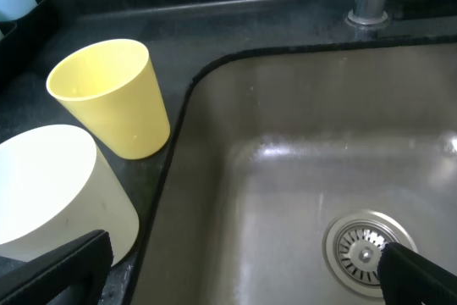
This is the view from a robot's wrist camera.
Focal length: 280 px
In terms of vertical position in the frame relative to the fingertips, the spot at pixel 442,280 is further down.
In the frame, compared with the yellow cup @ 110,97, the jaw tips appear lower.
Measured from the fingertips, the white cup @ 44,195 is 11.1 centimeters away.
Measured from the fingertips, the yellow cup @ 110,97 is 15.4 centimeters away.
